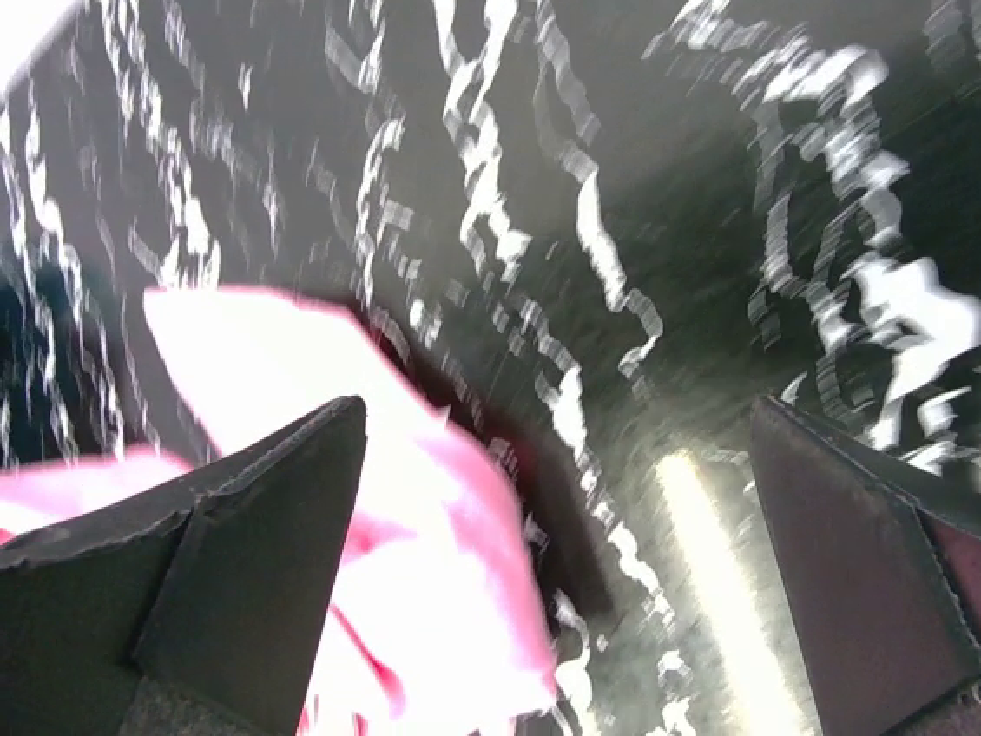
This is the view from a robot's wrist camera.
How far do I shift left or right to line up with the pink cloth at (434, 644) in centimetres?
I'd say 4 cm to the left.
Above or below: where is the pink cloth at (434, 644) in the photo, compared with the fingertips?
In the photo, the pink cloth at (434, 644) is below the fingertips.
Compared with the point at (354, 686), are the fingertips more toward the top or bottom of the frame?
The fingertips are nearer the top of the frame than the point at (354, 686).
